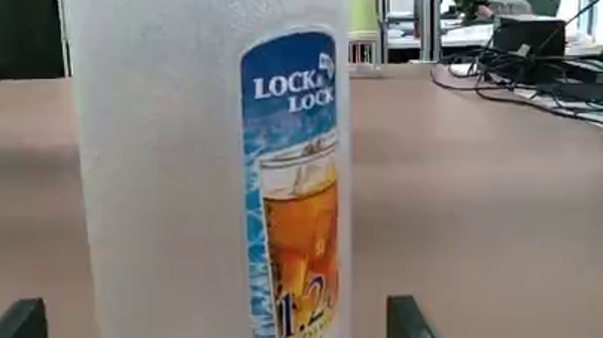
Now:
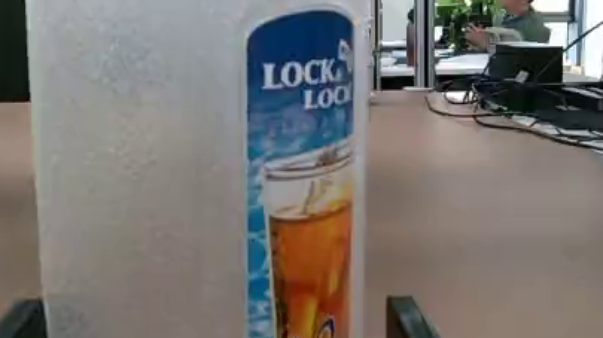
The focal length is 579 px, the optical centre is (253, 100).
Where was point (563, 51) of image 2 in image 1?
[567, 22]
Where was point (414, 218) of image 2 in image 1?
[411, 189]
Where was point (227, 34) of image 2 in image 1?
[224, 58]
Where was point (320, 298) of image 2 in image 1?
[309, 259]
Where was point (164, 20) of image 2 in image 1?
[176, 47]
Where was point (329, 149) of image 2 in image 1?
[313, 141]
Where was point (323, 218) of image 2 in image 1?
[310, 196]
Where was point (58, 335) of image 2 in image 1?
[98, 291]
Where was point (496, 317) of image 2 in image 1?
[478, 280]
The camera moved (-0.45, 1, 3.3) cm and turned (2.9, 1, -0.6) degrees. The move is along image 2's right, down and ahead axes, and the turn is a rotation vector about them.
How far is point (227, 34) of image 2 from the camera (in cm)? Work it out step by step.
In image 1: (224, 58)
Lens distortion: small
Without the rotation = (224, 58) rotated by (-2.9, -1, 0.6) degrees = (214, 87)
Shift in y = 87 − 34 = 53 px
Pixels from centre = 87 − 100 = -13 px
Depth = (focal length × move down − pixels from centre × move ahead) / shift = (579 × 1 − (-13) × 3.3) / 53 = (579 − (-42.9)) / 53 = 621.9 / 53 = 11.7 cm
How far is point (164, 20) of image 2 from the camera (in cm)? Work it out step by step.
In image 1: (176, 47)
Lens distortion: small
Without the rotation = (176, 47) rotated by (-2.9, -1, 0.6) degrees = (166, 75)
Shift in y = 75 − 20 = 55 px
Pixels from centre = 75 − 100 = -25 px
Depth = (focal length × move down − pixels from centre × move ahead) / shift = (579 × 1 − (-25) × 3.3) / 55 = (579 − (-82.5)) / 55 = 661.5 / 55 = 12.0 cm
